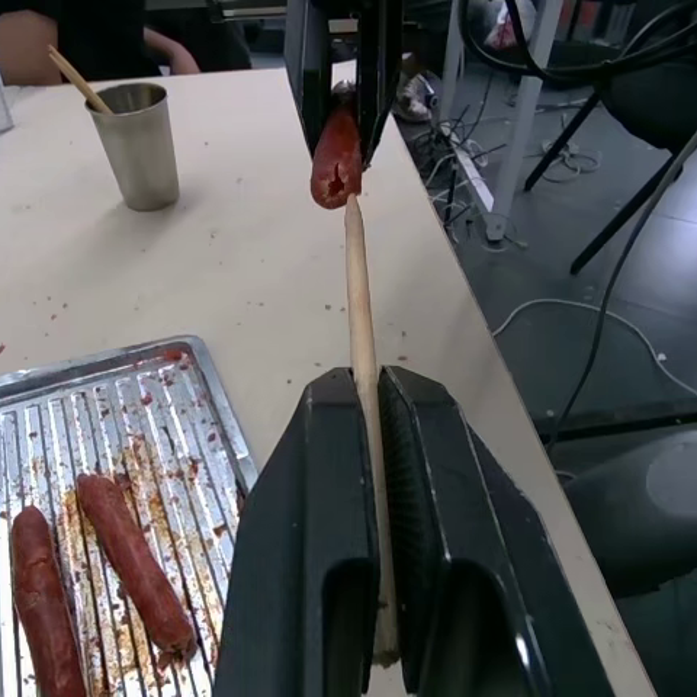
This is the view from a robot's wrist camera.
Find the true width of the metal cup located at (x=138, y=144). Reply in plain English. The real-world width of the metal cup located at (x=138, y=144) is close to 54 mm.
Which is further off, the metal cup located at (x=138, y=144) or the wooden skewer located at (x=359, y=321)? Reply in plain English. For the metal cup located at (x=138, y=144) versus the wooden skewer located at (x=359, y=321), the deeper object is the metal cup.
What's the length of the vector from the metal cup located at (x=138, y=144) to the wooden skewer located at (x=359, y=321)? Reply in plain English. The actual distance between the metal cup located at (x=138, y=144) and the wooden skewer located at (x=359, y=321) is close to 404 mm.
